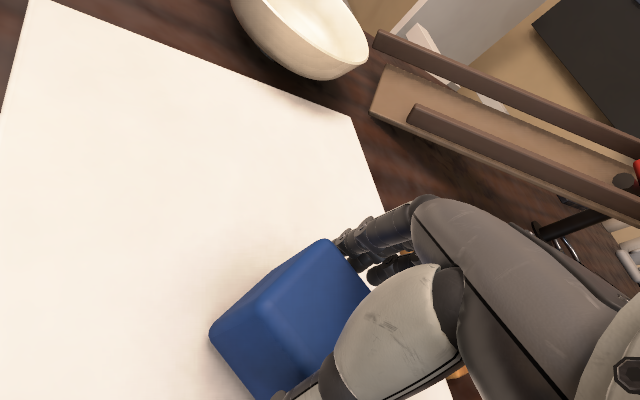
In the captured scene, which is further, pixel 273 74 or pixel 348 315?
pixel 273 74

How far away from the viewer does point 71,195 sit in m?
0.143

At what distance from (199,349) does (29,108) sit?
0.453 feet

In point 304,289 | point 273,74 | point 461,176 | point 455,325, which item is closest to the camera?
point 455,325

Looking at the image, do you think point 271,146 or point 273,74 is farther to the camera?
point 273,74

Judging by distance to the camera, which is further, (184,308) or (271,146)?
(271,146)

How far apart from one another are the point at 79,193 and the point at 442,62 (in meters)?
0.437

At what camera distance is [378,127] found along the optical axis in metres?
0.390

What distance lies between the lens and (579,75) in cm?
144.0

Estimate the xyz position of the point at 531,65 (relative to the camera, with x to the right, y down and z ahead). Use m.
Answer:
(1.095, -0.697, 1.649)

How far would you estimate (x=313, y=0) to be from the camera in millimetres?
361

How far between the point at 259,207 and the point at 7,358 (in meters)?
0.128

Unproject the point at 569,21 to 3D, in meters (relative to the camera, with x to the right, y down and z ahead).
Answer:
(1.168, -0.836, 1.491)

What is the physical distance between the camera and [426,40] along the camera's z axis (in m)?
1.189

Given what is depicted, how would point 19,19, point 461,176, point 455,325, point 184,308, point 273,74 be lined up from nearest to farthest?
point 455,325
point 184,308
point 19,19
point 273,74
point 461,176

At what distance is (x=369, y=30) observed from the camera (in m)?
2.588

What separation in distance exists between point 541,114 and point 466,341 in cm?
49.4

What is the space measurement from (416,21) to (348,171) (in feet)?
4.389

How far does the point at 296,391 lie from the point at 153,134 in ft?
0.518

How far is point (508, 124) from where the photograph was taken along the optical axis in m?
0.448

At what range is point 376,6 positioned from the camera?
2.556 m

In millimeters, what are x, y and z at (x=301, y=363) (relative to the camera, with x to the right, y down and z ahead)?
(-7, 59, 115)

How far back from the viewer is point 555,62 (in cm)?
156.9
